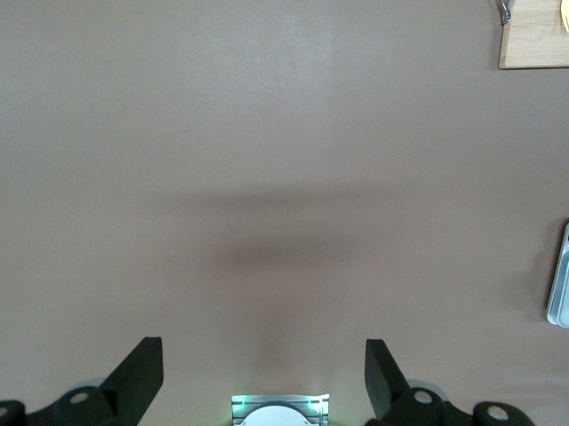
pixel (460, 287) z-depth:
61.7 cm
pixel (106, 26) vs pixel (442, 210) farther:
pixel (442, 210)
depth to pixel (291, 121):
53.3 cm
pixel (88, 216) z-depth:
57.5 cm
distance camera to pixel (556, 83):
51.9 cm
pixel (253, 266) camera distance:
60.3 cm
